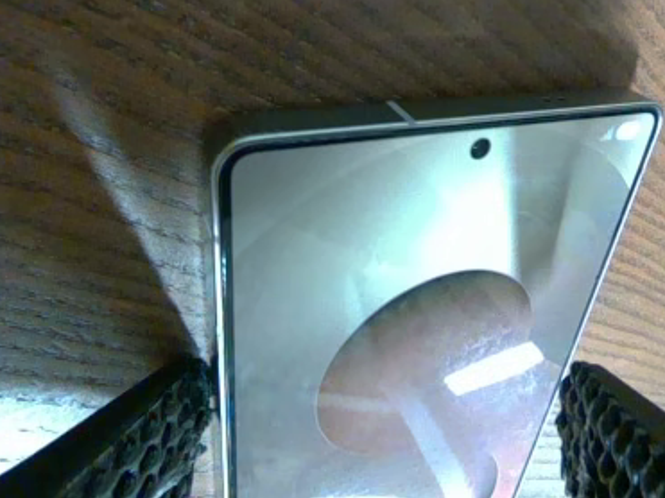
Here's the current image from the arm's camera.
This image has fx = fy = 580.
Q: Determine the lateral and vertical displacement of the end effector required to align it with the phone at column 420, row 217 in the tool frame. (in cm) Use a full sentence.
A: For the TCP to aim directly at the phone, the required in-plane correction is 0.7 cm to the right and 2.8 cm up.
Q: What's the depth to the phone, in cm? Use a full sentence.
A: In camera coordinates, the phone has a depth of 9.1 cm.
